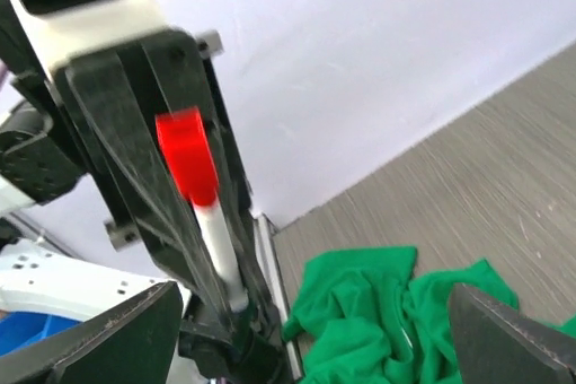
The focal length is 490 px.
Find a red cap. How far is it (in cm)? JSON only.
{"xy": [182, 138], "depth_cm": 14.2}
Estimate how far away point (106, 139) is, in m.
0.201
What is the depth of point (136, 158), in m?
0.203
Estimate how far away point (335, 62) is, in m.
0.699
